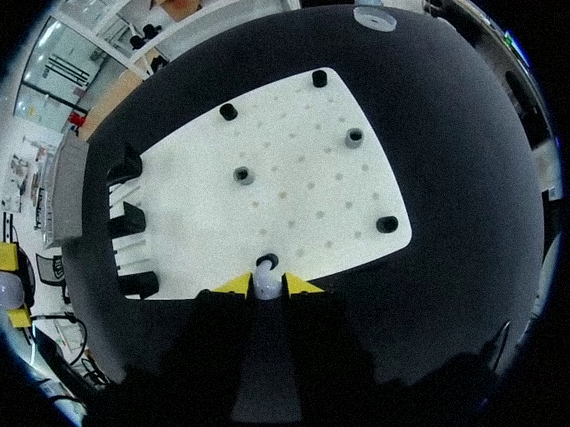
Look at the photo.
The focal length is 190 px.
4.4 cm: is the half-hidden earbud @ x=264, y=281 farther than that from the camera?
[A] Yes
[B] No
A
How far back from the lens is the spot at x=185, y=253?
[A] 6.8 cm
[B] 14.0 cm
B
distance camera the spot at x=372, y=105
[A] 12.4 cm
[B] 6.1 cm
A
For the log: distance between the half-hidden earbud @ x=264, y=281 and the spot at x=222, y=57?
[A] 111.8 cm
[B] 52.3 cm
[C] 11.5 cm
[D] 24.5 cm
D
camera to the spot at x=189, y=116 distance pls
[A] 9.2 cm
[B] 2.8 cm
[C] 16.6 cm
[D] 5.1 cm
C
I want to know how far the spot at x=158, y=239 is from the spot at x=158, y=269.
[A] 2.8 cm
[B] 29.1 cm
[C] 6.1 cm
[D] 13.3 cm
A
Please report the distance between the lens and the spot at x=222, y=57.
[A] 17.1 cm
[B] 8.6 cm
A
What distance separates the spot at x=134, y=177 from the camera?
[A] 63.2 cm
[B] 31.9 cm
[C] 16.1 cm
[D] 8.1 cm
C
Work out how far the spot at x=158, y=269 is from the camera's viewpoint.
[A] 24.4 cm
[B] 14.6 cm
B
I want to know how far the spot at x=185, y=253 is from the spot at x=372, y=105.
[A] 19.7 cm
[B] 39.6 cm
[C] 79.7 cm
A
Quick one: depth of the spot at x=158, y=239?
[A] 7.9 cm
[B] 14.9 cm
B
